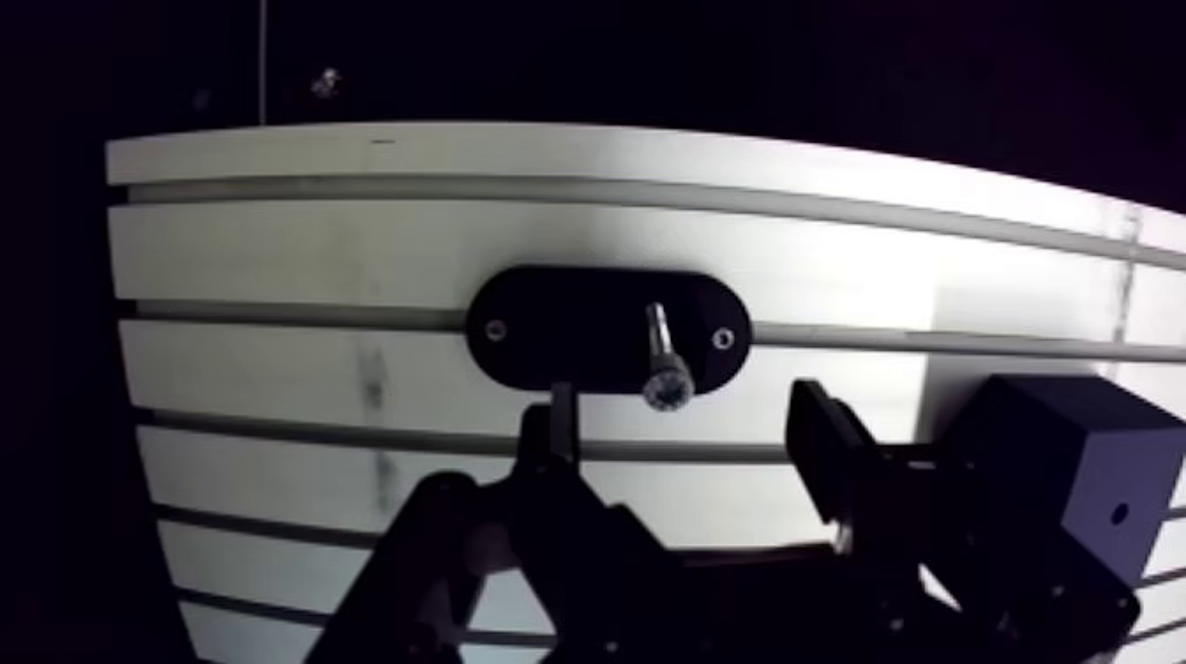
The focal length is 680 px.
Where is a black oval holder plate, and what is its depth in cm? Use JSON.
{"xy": [565, 309], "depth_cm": 23.9}
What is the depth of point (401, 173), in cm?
23.9
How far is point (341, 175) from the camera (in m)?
0.239
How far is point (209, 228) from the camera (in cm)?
24.3
